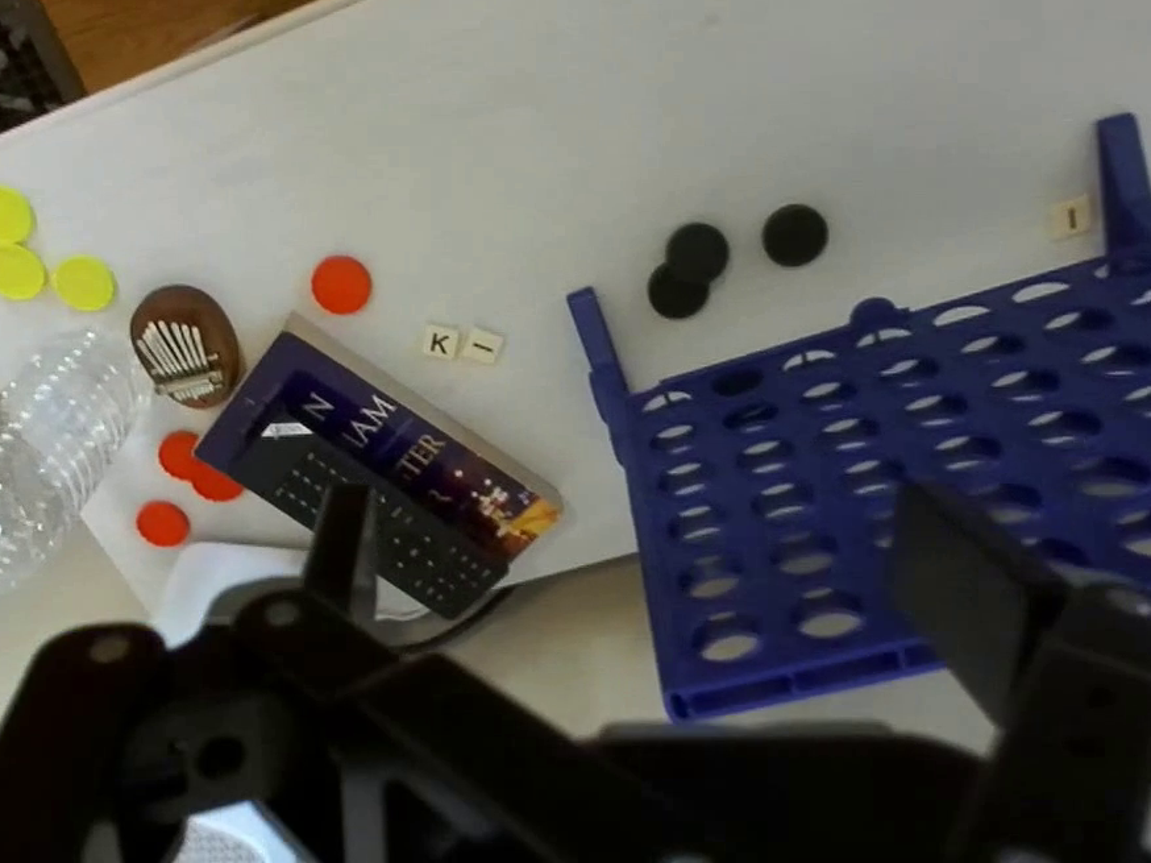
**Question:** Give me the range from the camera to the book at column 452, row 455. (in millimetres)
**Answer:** I'd say 548 mm.

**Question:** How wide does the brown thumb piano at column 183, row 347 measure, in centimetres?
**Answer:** Maybe 5.3 cm.

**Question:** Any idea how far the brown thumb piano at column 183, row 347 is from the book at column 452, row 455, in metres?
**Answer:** Estimated: 0.159 m.

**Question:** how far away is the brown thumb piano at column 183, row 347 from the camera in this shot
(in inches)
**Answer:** About 20.7 in.

